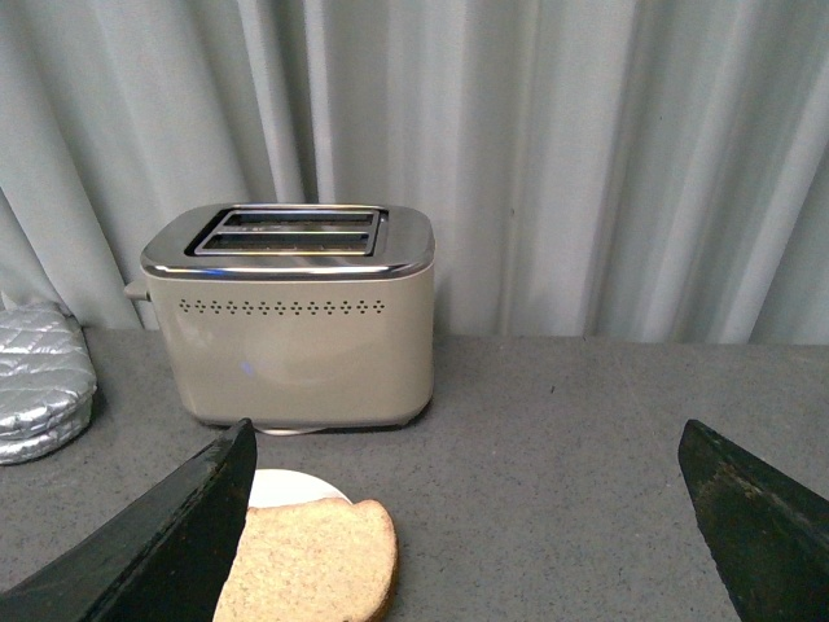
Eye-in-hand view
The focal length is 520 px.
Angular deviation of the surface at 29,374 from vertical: 85°
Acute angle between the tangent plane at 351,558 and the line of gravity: 79°
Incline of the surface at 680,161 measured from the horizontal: 89°
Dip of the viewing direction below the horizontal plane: 29°
